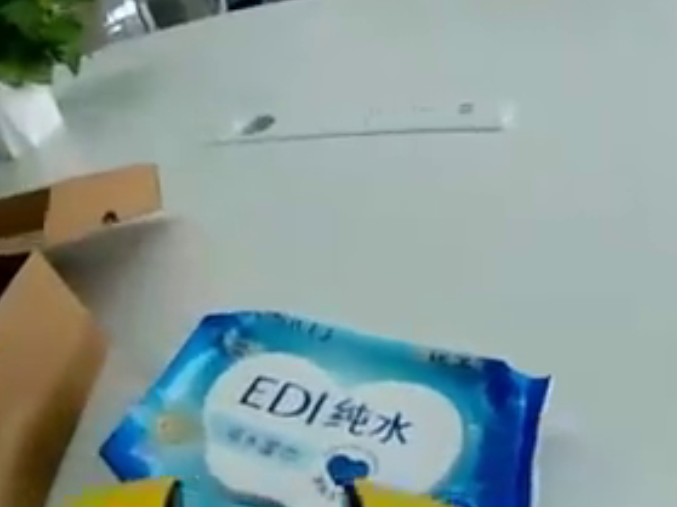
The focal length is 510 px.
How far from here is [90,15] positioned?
658 mm

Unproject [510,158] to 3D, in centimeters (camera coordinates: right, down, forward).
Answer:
(13.3, -7.1, 37.2)

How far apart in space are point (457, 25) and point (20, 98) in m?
0.65

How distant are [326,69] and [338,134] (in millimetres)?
181

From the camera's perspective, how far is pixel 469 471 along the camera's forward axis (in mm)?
171

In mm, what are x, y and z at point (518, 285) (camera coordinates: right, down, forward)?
(103, 18, 279)

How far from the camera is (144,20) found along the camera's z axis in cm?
531.7

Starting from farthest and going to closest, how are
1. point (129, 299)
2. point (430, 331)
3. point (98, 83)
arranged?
point (98, 83) > point (129, 299) > point (430, 331)

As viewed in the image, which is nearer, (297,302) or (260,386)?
(260,386)

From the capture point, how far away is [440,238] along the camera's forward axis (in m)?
0.32

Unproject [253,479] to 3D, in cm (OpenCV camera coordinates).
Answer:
(-3.0, 8.7, 18.0)

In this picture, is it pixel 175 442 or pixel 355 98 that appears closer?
pixel 175 442

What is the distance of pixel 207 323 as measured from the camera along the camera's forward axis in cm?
25.3

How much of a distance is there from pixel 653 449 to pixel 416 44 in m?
0.54

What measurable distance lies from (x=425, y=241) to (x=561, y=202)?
9.9cm

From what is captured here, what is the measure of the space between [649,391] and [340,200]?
0.25 m

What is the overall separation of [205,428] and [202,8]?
19.249 feet

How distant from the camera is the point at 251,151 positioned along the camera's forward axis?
1.573 ft

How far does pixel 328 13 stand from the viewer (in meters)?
0.83

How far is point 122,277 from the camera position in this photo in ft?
1.22

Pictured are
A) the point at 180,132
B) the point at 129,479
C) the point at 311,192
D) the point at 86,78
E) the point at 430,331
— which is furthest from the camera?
the point at 86,78

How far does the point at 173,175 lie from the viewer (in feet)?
1.58

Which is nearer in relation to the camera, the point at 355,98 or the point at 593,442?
the point at 593,442
